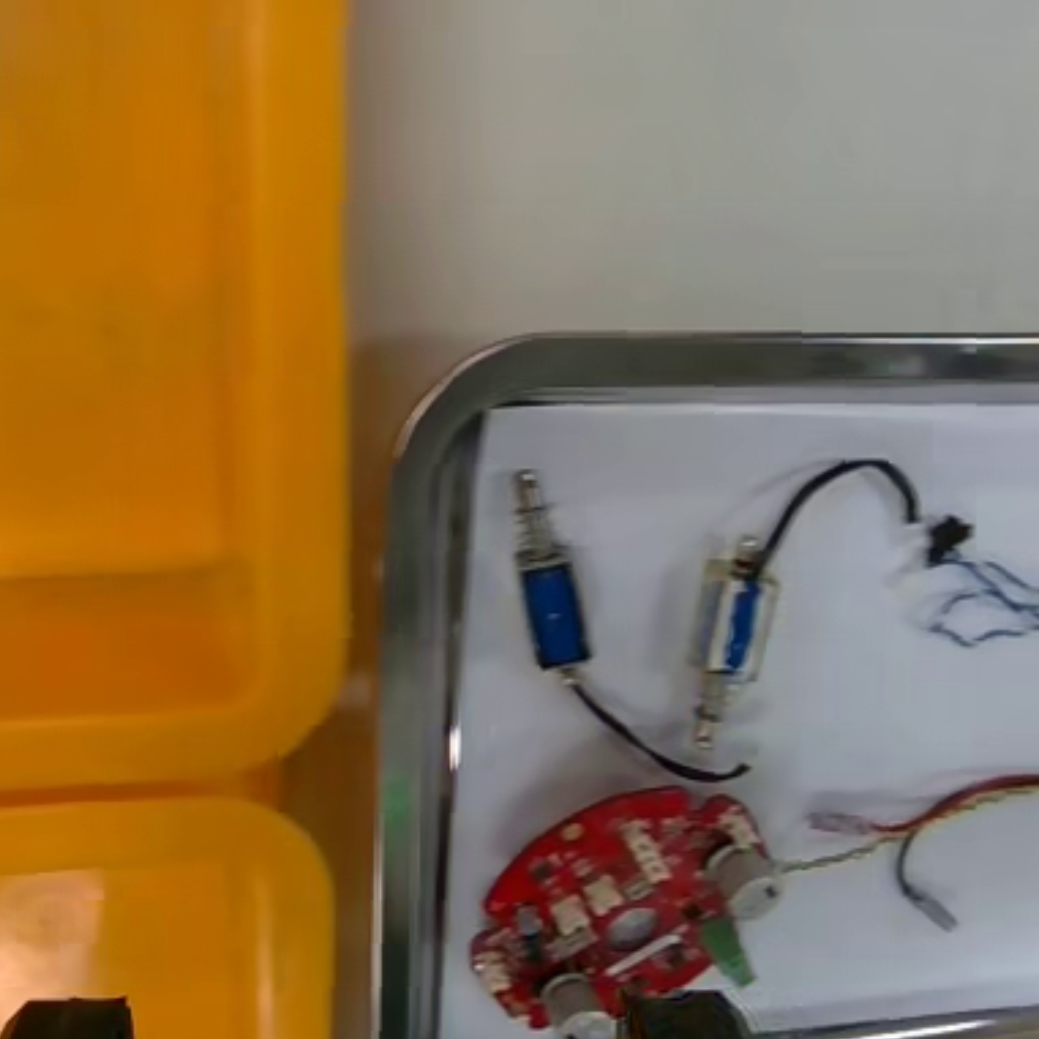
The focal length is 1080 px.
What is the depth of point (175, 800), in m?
0.213
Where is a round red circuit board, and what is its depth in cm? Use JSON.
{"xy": [634, 893], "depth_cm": 30.8}
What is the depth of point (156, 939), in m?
0.298
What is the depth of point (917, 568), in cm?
30.6
